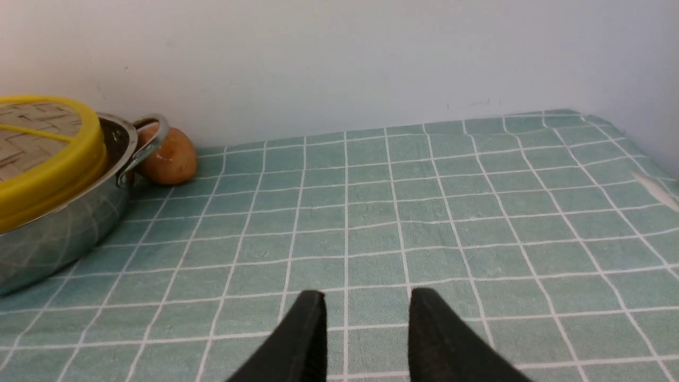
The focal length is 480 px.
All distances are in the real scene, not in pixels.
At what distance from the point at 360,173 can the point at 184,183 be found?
0.640ft

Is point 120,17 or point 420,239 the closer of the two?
point 420,239

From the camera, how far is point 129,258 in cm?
42.0

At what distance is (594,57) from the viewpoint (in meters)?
0.514

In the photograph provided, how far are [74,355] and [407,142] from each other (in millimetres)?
371

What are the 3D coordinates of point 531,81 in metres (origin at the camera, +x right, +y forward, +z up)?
(0.200, 0.532, 0.130)

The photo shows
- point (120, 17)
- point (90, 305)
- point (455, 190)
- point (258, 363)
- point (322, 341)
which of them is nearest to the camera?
point (258, 363)

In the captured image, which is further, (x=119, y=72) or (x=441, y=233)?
(x=119, y=72)

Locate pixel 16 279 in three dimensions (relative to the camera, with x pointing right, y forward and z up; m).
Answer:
(-0.249, 0.360, -0.059)

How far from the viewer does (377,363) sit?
28.3cm

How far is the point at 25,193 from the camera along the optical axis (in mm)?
359

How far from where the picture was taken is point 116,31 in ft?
1.682

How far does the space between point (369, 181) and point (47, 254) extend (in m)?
0.281

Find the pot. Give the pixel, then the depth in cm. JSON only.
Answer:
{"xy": [58, 233], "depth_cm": 36.8}

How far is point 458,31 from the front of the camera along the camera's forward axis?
50.3 cm

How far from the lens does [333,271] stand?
14.36 inches

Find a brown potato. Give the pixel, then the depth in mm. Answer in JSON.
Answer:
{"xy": [167, 156], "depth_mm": 496}

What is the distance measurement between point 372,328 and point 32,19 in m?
0.486

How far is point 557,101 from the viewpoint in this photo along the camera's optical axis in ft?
1.786
